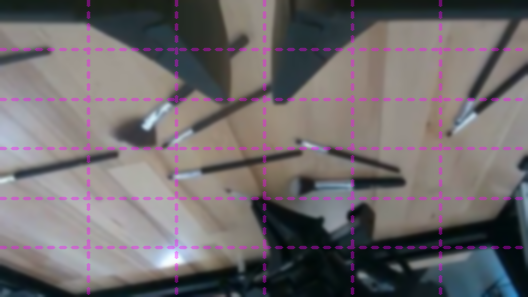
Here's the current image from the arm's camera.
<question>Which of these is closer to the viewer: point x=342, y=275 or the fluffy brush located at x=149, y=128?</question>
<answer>the fluffy brush located at x=149, y=128</answer>
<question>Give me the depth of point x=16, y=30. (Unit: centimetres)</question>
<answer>22.3 cm</answer>
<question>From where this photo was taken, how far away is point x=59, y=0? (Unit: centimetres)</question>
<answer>3.9 cm</answer>
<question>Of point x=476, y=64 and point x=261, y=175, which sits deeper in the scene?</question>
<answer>point x=261, y=175</answer>
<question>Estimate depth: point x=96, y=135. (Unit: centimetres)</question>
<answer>30.2 cm</answer>
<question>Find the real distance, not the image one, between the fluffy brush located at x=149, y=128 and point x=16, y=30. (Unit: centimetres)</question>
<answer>11.1 cm</answer>
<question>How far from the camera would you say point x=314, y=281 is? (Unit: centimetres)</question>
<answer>33.0 cm</answer>
